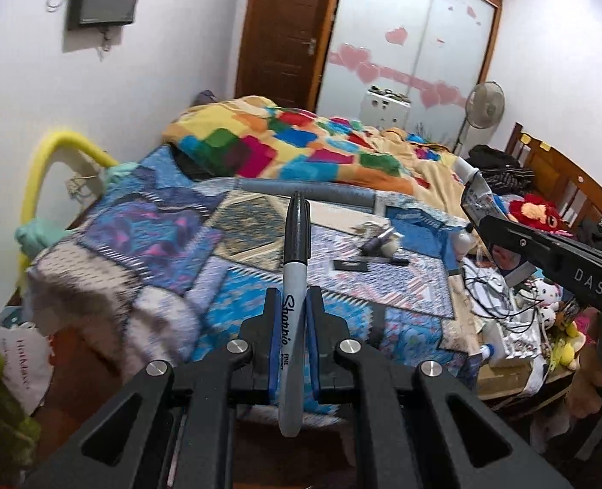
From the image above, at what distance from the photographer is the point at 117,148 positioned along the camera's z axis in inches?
44.46

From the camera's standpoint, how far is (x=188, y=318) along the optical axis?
0.355 meters

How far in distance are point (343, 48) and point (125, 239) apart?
2.184m

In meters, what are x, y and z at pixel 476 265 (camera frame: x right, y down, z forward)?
(0.560, 0.075, 0.704)

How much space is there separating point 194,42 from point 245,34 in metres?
0.938

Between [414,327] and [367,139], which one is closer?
[414,327]

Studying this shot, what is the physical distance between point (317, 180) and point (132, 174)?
1.709ft

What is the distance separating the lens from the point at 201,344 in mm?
356

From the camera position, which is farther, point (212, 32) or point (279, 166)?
point (212, 32)

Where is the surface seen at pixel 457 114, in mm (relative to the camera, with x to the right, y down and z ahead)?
(1490, -1202, 1947)

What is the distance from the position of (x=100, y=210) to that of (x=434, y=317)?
702 mm

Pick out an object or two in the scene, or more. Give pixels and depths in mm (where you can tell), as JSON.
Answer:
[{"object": "bright patchwork duvet", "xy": [294, 142], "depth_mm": 868}, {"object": "yellow padded rail", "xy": [36, 168]}, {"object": "tube", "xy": [477, 193], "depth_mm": 161}, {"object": "grey Sharpie marker", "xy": [294, 279], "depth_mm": 122}]

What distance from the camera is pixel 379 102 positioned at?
1.692 m

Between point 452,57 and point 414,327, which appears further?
point 452,57

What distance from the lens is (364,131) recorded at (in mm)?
1258

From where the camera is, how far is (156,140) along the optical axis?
1.524 meters

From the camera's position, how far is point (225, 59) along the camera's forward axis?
7.274 ft

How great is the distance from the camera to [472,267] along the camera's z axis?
2.264 feet
